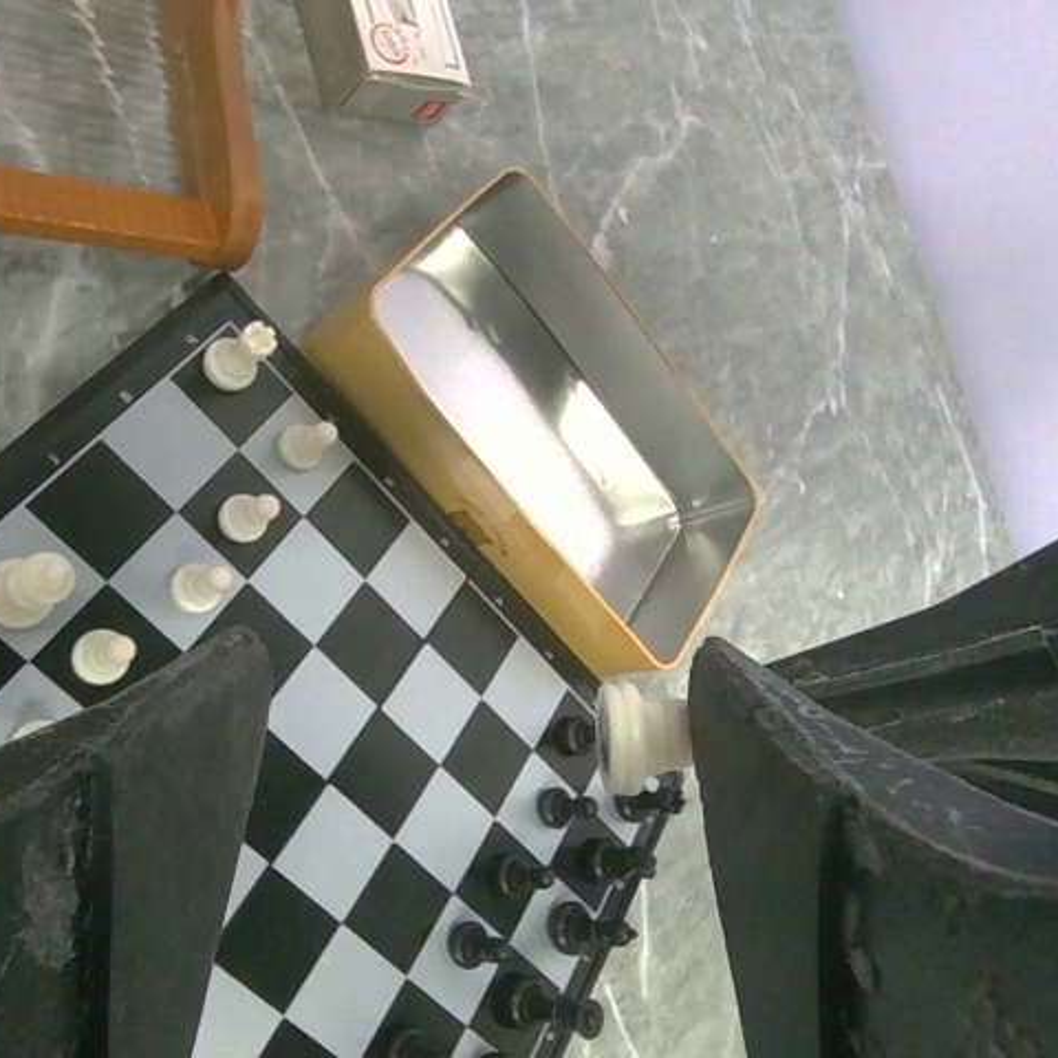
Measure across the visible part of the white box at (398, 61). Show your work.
Physical size ≈ 6.3 cm
Opposite edges: (311, 61), (463, 61)
Size in the image = 463 - 311 = 152 px
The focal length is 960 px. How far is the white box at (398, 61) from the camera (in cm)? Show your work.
Distance from the camera = focal length * physical size / size in the image = 960 * 6.3 / 152 = 39.8 cm
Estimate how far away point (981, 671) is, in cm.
13.6
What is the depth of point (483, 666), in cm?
36.6
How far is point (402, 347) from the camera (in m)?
0.389
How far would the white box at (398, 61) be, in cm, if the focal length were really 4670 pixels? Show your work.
Distance from the camera = focal length * physical size / size in the image = 4670 * 6.3 / 152 = 193.6 cm
